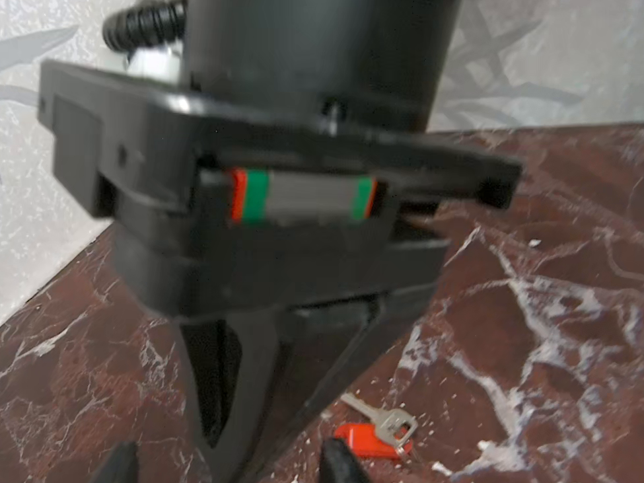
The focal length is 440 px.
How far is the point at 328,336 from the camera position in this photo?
84mm

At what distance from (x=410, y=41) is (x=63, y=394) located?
43.2 cm

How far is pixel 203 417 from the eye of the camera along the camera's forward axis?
122 millimetres

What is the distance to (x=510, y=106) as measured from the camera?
24.75 inches

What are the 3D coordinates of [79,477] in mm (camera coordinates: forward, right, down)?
(321, -186, 169)

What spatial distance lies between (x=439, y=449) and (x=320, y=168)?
27.6 cm

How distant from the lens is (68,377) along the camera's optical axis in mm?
401

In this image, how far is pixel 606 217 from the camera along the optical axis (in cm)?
43.2

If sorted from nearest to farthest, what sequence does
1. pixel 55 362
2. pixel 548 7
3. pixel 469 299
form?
pixel 469 299
pixel 55 362
pixel 548 7

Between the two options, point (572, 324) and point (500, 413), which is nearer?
point (500, 413)

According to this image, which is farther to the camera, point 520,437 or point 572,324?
point 572,324

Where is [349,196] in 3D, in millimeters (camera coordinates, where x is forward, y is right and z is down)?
(73, 4, -7)

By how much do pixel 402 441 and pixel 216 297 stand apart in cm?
27.3

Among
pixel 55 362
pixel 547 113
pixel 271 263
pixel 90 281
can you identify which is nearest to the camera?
pixel 271 263

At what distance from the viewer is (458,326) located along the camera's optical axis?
37.1 cm

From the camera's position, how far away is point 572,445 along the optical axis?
29.5 cm

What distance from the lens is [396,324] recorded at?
100mm

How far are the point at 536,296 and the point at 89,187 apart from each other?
1.219 feet

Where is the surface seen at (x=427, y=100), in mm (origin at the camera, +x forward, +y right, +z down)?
(88, 19, -25)

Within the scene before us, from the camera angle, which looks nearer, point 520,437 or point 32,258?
point 520,437

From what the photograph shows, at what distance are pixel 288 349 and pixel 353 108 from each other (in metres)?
0.041

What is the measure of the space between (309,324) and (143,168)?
39 millimetres

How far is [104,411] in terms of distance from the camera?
0.363 metres
